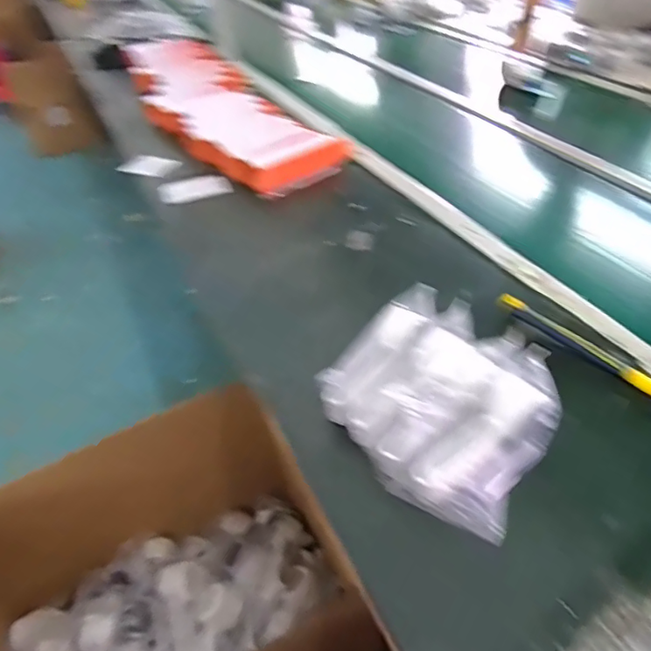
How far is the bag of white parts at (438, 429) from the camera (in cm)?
57.4
